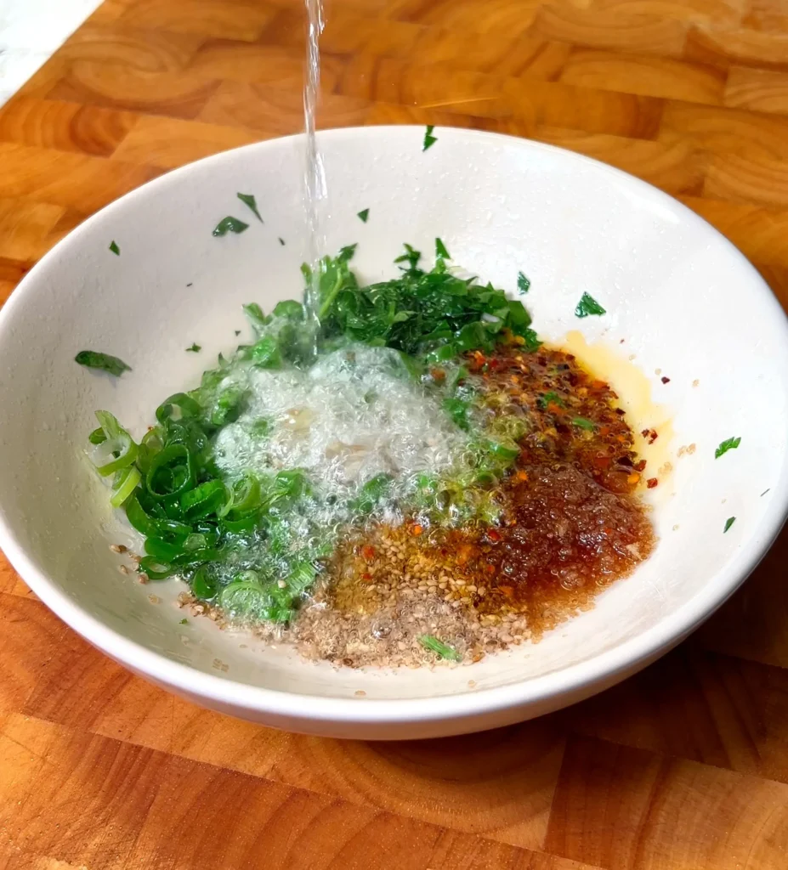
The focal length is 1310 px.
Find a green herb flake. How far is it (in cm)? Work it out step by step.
Location: (102, 362)
Opposite edges: (74, 357), (131, 370)
Apparent span = sqrt((131 - 74)**2 + (370 - 357)**2) = 58 px
True span ~ 1.3 cm
Depth = focal length * true span / apparent span = 1310 * 1.3 / 58 = 29.4 cm
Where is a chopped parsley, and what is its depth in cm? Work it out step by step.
Location: (417, 310)
Opposite edges: (245, 307), (530, 325)
Apparent span = sqrt((530 - 245)**2 + (325 - 307)**2) = 286 px
True span ~ 6.7 cm
Depth = focal length * true span / apparent span = 1310 * 6.7 / 286 = 30.7 cm
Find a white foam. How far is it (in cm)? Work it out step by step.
Location: (342, 423)
Opposite edges: (228, 425), (467, 437)
Apparent span = sqrt((467 - 228)**2 + (437 - 425)**2) = 239 px
True span ~ 5.2 cm
Depth = focal length * true span / apparent span = 1310 * 5.2 / 239 = 28.5 cm
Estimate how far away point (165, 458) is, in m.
0.279
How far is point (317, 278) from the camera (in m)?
0.315
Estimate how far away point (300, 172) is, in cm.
31.4
